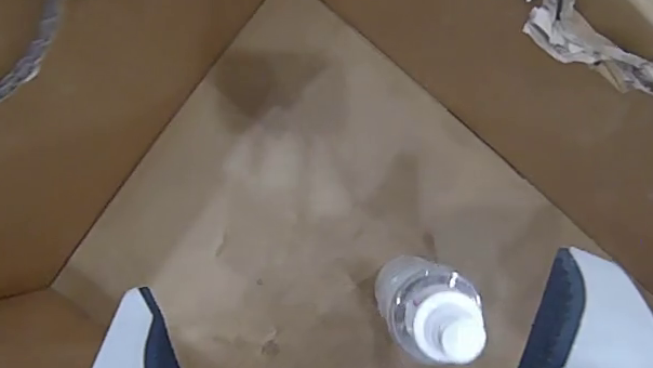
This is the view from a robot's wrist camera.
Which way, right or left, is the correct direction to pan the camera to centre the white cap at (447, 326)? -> Right.
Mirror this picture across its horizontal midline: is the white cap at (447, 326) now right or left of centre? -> Right.
